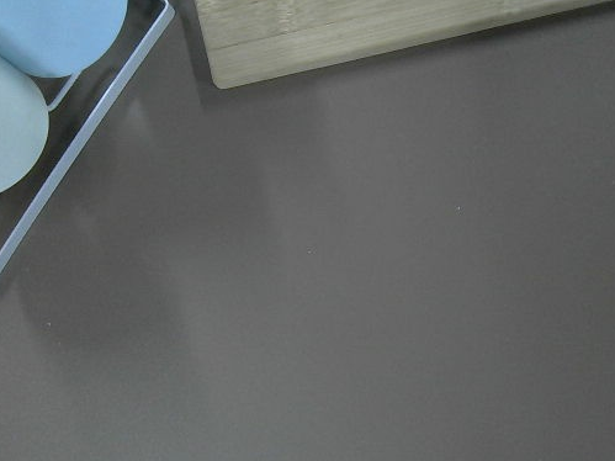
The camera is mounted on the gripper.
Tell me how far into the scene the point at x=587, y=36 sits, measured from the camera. The point at x=587, y=36 sits about 36.0 cm away.
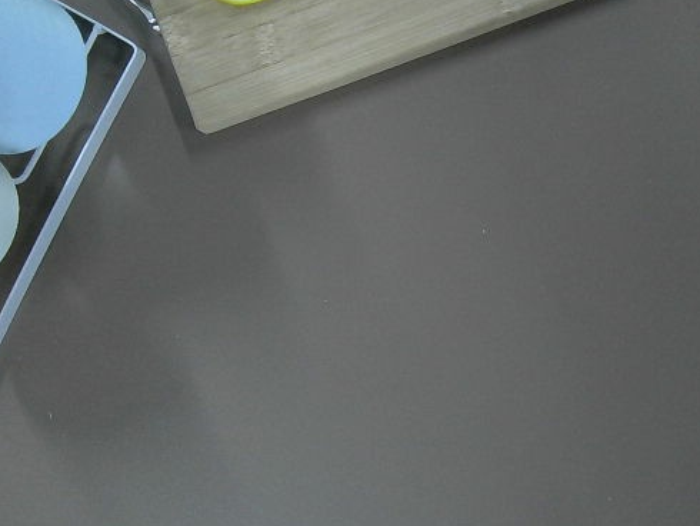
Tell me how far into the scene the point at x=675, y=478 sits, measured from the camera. The point at x=675, y=478 sits about 38.0 cm away.
